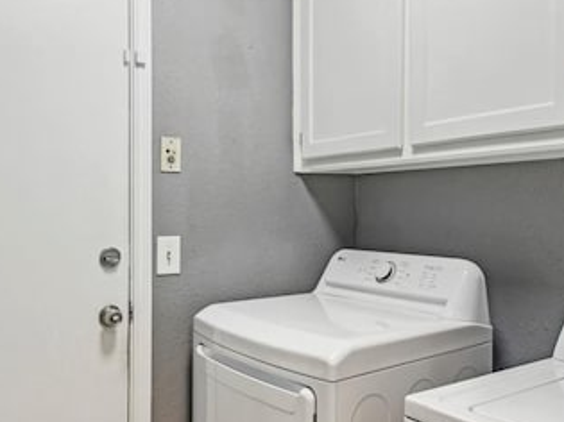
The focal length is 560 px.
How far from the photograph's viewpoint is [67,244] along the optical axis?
5.42 feet

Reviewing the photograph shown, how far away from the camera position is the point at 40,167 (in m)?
1.61

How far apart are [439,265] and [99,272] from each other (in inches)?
41.6

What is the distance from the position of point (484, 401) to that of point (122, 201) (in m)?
1.18

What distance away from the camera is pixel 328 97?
1.93 meters

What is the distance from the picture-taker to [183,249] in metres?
1.89

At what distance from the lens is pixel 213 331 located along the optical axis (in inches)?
66.9

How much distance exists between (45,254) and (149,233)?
310 mm

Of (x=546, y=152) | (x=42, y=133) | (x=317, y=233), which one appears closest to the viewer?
(x=546, y=152)

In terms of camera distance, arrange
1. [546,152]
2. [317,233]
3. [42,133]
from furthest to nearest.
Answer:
[317,233] > [42,133] > [546,152]

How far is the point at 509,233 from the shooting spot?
171cm

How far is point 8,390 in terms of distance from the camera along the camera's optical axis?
157 cm

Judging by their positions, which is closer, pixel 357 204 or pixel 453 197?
pixel 453 197

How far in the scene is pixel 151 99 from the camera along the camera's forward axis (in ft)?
5.88

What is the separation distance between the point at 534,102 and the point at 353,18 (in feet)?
2.43

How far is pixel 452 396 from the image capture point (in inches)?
44.2

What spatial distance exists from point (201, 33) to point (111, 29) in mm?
315

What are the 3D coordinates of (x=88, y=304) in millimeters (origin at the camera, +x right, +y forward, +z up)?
(-574, 1690, -280)

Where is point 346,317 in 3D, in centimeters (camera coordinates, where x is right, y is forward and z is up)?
(20, 171, -33)

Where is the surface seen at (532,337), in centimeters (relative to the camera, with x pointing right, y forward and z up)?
(75, 164, -38)

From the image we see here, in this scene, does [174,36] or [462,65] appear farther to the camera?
[174,36]

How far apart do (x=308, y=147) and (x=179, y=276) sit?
2.13 feet

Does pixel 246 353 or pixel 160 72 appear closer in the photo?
pixel 246 353
